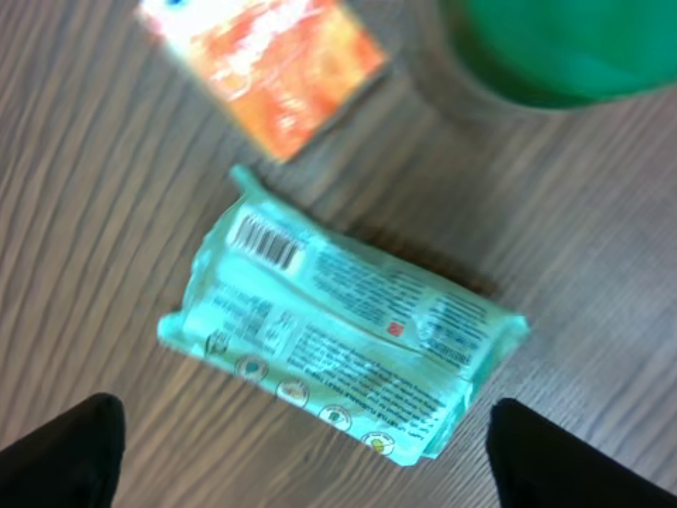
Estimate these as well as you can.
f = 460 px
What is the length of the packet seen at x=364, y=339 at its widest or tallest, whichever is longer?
121 millimeters
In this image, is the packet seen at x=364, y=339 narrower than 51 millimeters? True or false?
false
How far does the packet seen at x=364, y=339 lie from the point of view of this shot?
173 millimeters
